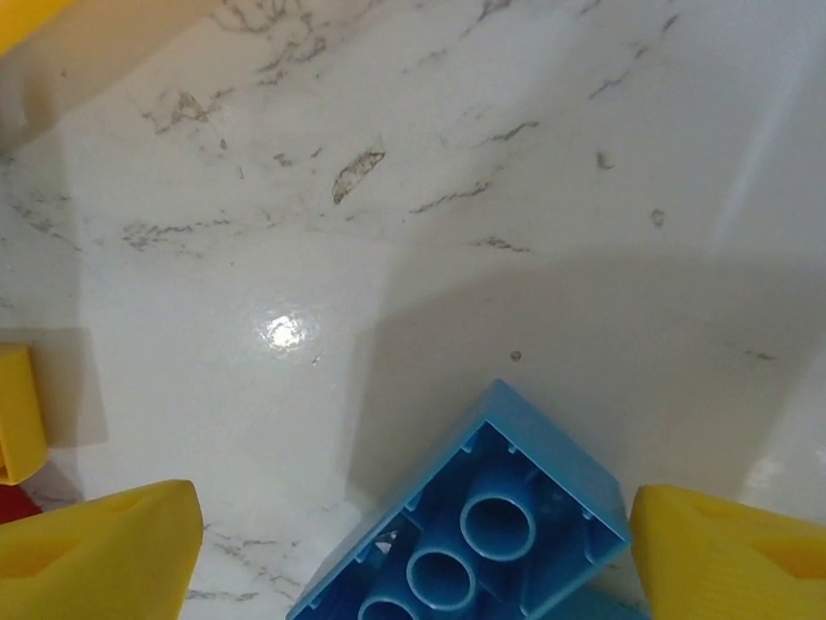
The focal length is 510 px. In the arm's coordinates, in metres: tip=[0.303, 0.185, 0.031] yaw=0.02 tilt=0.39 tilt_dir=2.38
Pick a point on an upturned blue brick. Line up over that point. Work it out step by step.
Upturned blue brick: at (478, 530)
Spot straight below the gripper: (422, 498)
Gap right in the picture ~ 0.011 m
Gap up in the picture ~ -0.003 m
Picture right, in the arm's axes = (cos(yaw), sin(yaw)) = (cos(0.02), sin(0.02)) = (1.000, 0.020)
Picture up, in the arm's axes = (-sin(yaw), cos(yaw)) = (-0.020, 1.000)
Move = gap right * picture right + gap up * picture up = 0.011 * (1.000, 0.020) + (-0.003) * (-0.020, 1.000) = (0.011, -0.003) m
Target = tip + move = (0.303, 0.185) + (0.011, -0.003) = (0.314, 0.182) m
Distance to move = sqrt(0.011**2 + (-0.003)**2) = 0.011 m
Lined up before the move (within 0.02 m)? 0.011 < 0.02, so yes
